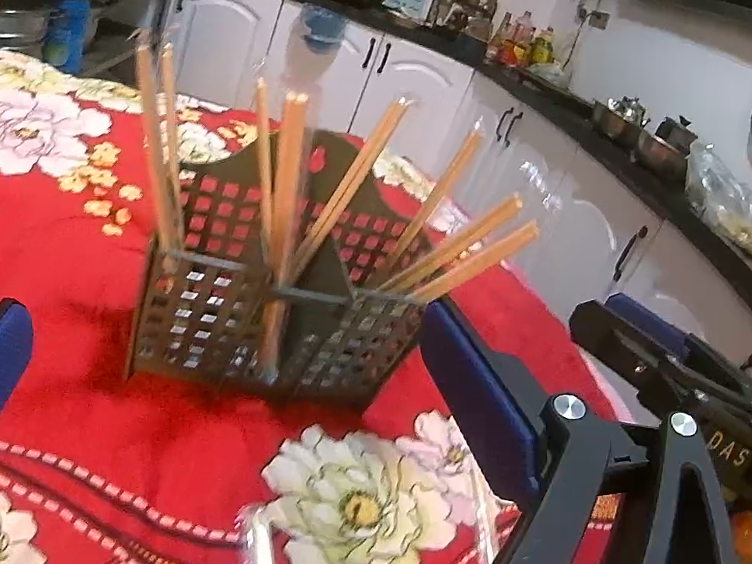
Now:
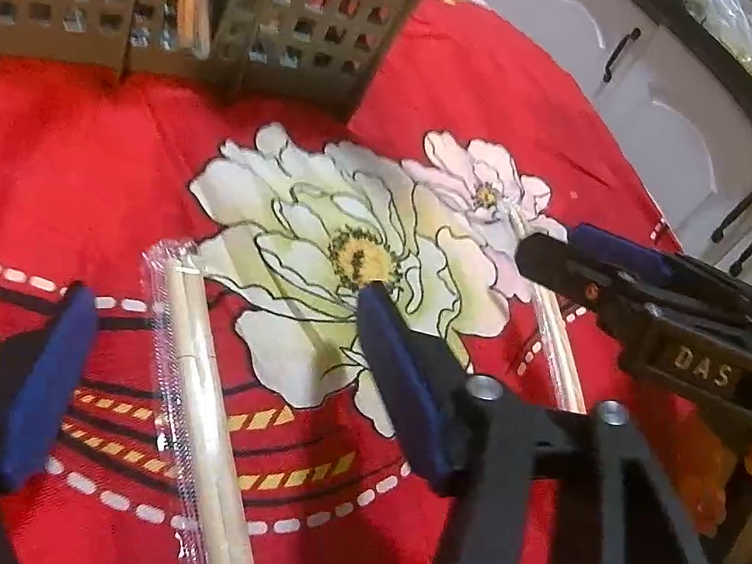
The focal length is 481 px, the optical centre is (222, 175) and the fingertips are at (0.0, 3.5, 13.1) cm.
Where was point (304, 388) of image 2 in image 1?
out of view
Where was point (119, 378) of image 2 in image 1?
out of view
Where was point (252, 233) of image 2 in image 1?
[296, 499]
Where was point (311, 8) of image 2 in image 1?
[343, 357]
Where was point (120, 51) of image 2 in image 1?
[219, 379]
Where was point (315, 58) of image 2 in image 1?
[344, 380]
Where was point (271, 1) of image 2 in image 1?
[318, 355]
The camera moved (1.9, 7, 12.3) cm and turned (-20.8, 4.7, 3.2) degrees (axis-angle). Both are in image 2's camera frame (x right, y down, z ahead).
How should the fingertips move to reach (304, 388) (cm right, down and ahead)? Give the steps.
In image 1: out of view, so can't triangulate
Estimated depth ≈ 12.1 cm
Right of the camera ≈ 2.3 cm
Down from the camera ≈ 5.8 cm
From the fingertips = (right, down, depth) − fingertips = (2.3, 5.8, 12.1) − (0.0, 3.5, 13.1) = (2.3, 2.3, -1.0) cm
Between the fingers? no
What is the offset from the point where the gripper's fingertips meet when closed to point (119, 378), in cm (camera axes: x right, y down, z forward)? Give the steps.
In image 1: out of view, so can't triangulate
Estimated depth ≈ 11.2 cm
Right of the camera ≈ -2.6 cm
Down from the camera ≈ 5.2 cm
From the fingertips = (right, down, depth) − fingertips = (-2.6, 5.2, 11.2) − (0.0, 3.5, 13.1) = (-2.6, 1.7, -1.9) cm
Between the fingers? maybe
